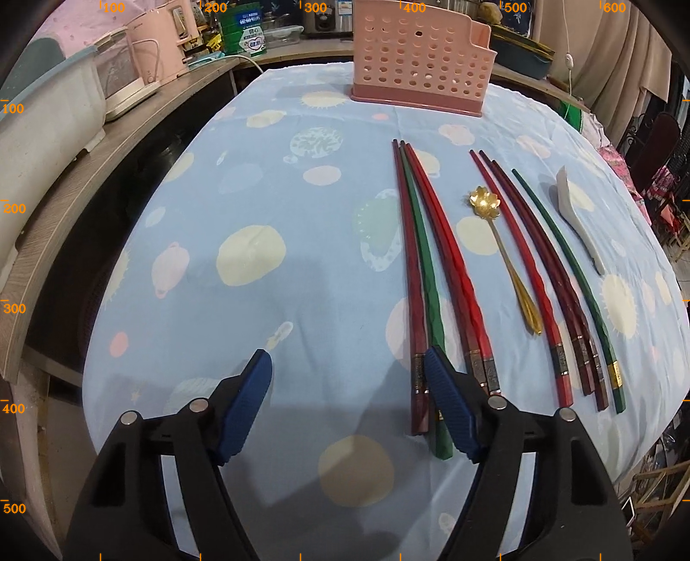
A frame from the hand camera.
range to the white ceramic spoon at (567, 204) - 17.3 centimeters
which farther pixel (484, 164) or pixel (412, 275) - pixel (484, 164)
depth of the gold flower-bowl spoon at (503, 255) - 15.9 centimeters
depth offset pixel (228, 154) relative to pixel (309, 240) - 6.0 centimeters
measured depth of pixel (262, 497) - 8.8 centimeters
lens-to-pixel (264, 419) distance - 11.0 centimeters
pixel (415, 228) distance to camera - 16.9 centimeters
